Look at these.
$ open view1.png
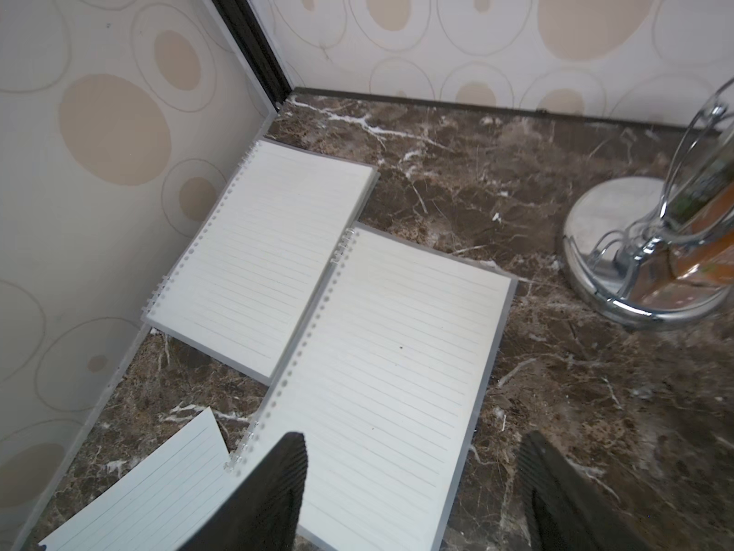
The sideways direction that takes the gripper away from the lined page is right.
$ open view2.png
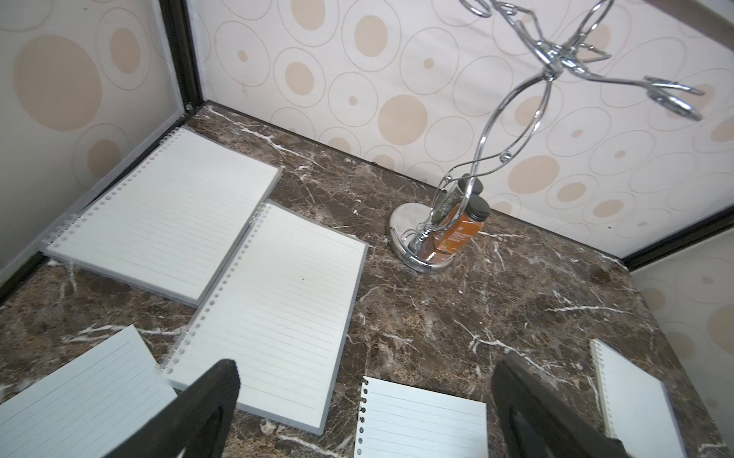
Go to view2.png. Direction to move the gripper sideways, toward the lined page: left.
